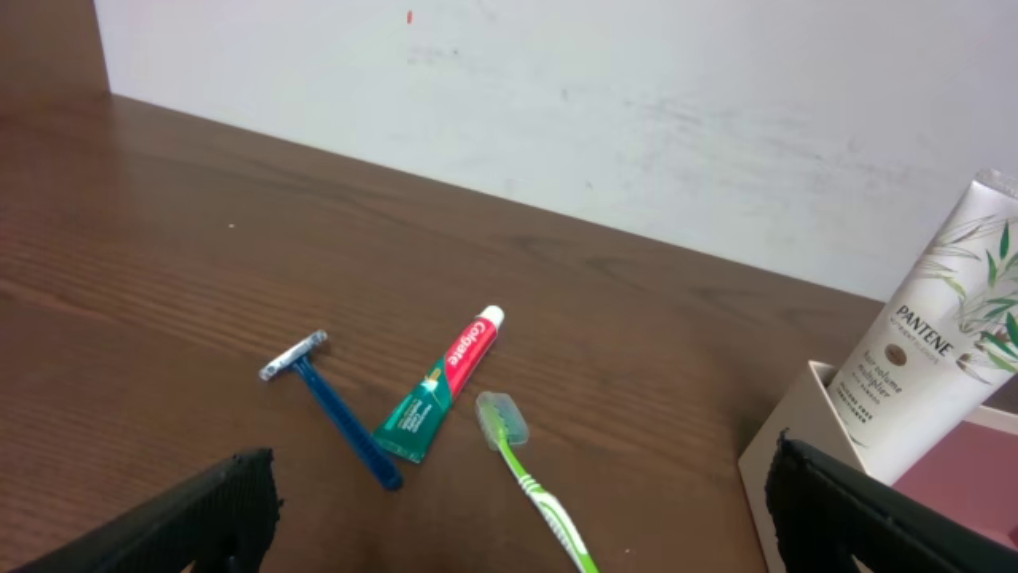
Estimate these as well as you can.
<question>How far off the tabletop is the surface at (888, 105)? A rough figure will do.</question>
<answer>8 inches</answer>
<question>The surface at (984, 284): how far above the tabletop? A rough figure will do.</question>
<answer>7 inches</answer>
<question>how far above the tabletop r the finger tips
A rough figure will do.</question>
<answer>7 inches</answer>
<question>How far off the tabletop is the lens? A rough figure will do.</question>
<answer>10 inches</answer>
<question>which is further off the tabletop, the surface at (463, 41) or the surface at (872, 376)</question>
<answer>the surface at (463, 41)</answer>
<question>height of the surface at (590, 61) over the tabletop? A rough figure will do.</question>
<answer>7 inches</answer>
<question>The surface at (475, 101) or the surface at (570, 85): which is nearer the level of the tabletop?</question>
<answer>the surface at (475, 101)</answer>
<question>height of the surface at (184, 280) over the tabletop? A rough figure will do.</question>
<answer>0 inches</answer>
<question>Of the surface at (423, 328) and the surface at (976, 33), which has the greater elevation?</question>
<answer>the surface at (976, 33)</answer>
